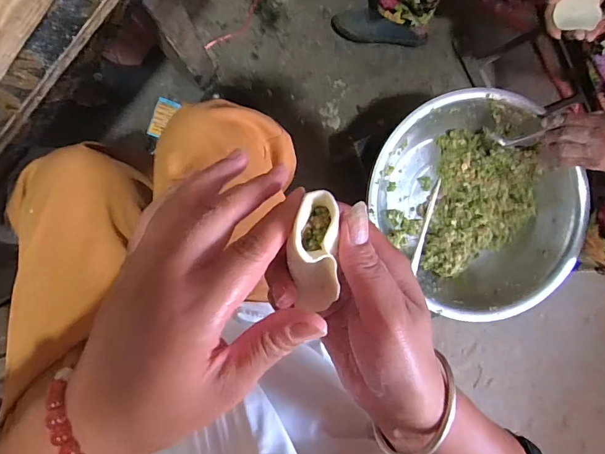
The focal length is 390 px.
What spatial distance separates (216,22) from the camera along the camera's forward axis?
0.88 m

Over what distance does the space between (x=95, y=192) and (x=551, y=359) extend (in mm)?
1128

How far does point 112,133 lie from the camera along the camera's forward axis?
2.905 ft

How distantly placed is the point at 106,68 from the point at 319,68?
46.8 cm

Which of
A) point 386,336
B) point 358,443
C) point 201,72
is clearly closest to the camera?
point 386,336

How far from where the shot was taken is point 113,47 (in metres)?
0.77

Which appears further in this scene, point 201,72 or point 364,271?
point 201,72

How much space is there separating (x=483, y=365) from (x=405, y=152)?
65.8 cm

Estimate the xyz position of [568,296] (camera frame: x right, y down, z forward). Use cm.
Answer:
(65.4, 16.5, 97.6)

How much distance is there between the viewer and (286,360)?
0.33 metres

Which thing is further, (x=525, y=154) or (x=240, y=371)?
(x=525, y=154)

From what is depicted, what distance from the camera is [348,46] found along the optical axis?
89.8 cm

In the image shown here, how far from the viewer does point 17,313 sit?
0.40 meters

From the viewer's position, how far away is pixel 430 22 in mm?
846

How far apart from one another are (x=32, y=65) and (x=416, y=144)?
0.52 meters

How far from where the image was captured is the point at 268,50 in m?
0.88

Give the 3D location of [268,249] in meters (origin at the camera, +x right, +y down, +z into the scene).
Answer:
(-0.016, 0.010, 0.188)

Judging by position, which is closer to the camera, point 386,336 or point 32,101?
point 386,336

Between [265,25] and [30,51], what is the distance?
26.09 inches

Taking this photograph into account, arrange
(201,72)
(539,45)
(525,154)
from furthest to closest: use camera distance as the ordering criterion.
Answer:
(539,45), (201,72), (525,154)

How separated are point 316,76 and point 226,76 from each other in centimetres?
21.1

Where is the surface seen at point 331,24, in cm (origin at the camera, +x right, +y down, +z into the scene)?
(7.0, -48.3, 88.2)

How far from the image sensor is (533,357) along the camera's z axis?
103.8 centimetres
